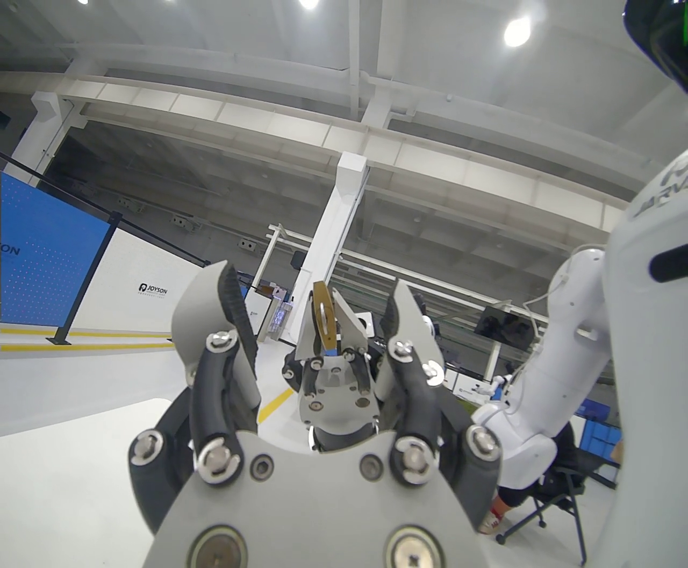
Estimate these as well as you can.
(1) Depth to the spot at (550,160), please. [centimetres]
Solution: 670 cm
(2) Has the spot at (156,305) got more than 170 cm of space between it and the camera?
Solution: yes
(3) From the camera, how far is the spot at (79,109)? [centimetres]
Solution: 884 cm
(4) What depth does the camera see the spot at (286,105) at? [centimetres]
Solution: 803 cm
